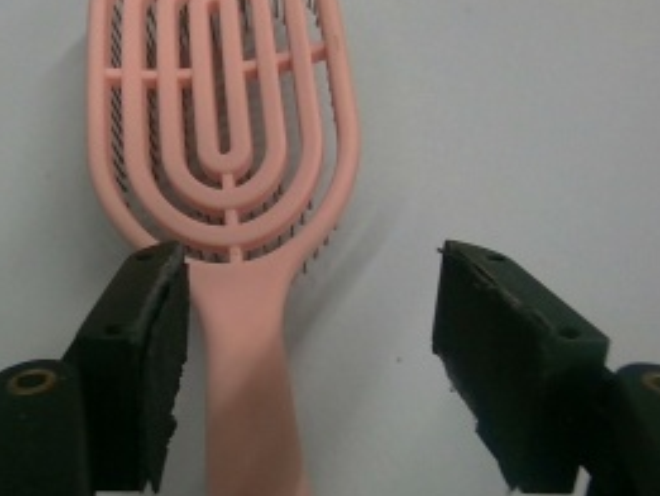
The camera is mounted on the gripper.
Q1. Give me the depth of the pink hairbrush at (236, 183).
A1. 14.8 cm.

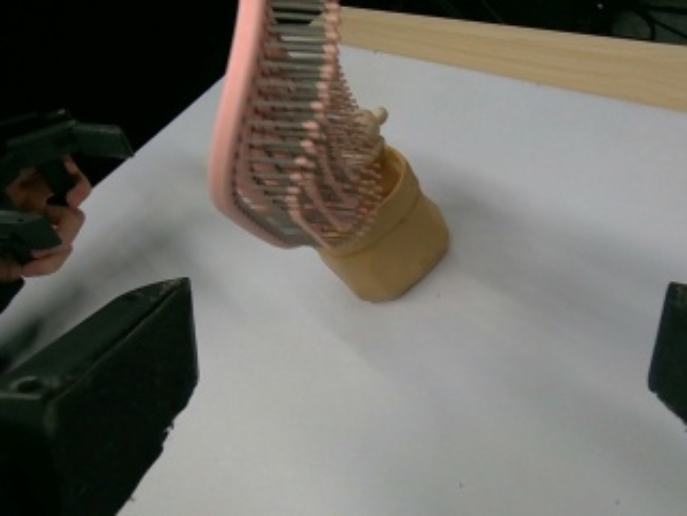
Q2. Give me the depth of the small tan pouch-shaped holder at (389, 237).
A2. 27.0 cm.

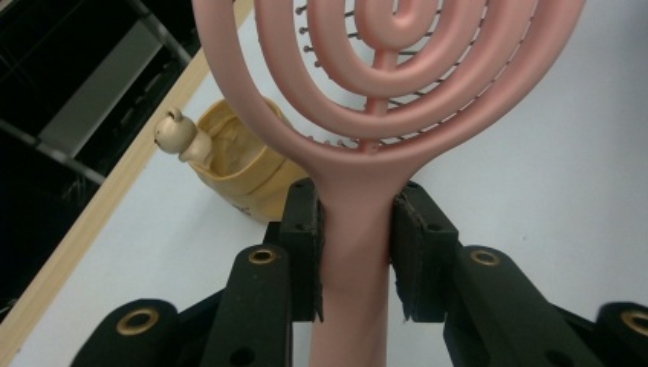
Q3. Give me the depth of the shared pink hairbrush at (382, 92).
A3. 7.4 cm.

